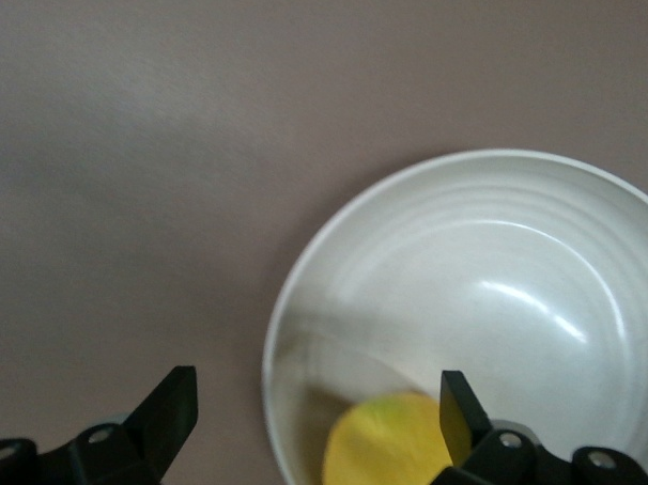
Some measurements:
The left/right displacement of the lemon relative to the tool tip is 3 cm to the right.
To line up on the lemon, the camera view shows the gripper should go down.
